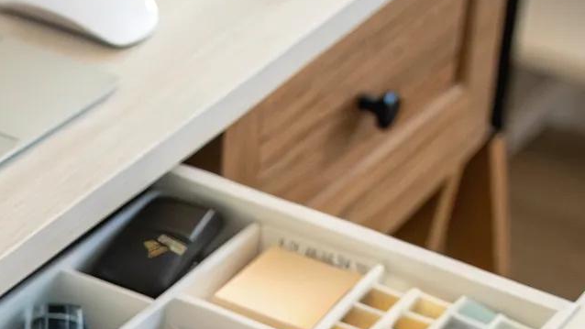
Q: For this image, determine the depth of the white computer mouse. I need it in centimeters. Reply in plain English.
A: Maybe 138 cm.
Q: What's the range from the camera to the surface at x=357, y=320 (centimeters)? Reply in plain English.
A: 132 cm, roughly.
Q: How far from the camera would you say the surface at x=135, y=20 is (centimeters)? Reply in plain English.
A: Estimated at 139 cm.
Q: Range to the surface at x=460, y=289 (centimeters)? Reply in plain English.
A: 131 cm.
